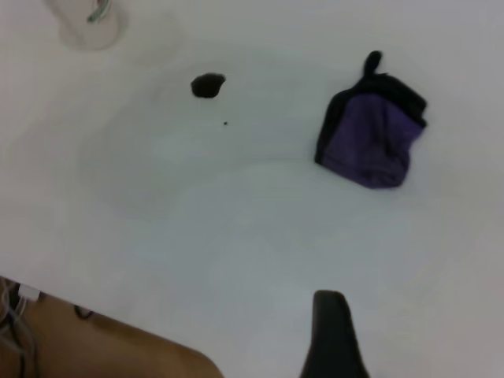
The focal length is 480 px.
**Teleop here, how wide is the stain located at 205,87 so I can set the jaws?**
3.6 centimetres

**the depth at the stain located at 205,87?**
56.9 centimetres

